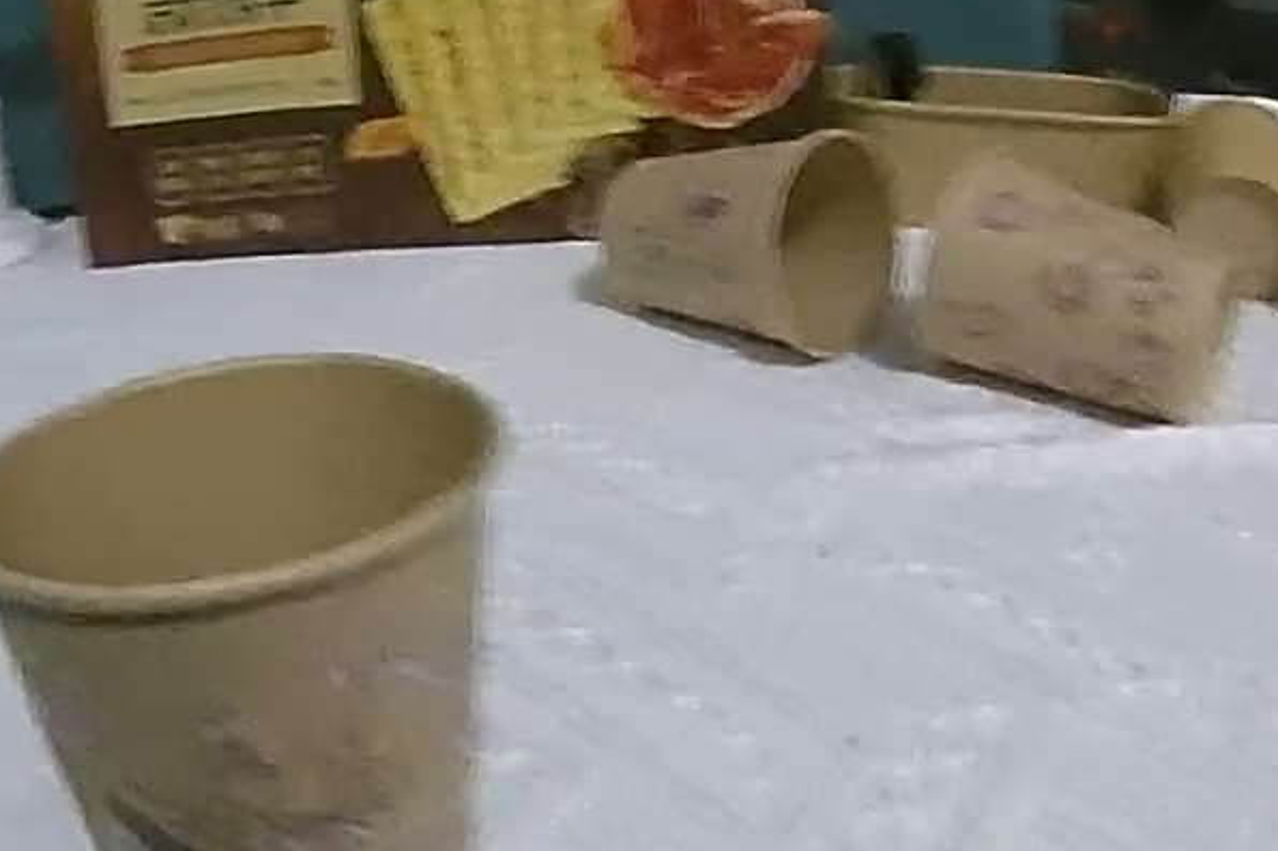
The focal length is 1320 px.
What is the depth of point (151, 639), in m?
0.145
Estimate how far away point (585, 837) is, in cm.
22.8
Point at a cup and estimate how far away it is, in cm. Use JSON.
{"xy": [245, 690], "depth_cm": 15.1}
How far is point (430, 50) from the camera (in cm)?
51.0
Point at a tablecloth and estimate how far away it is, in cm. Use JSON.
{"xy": [1180, 733], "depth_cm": 24.1}
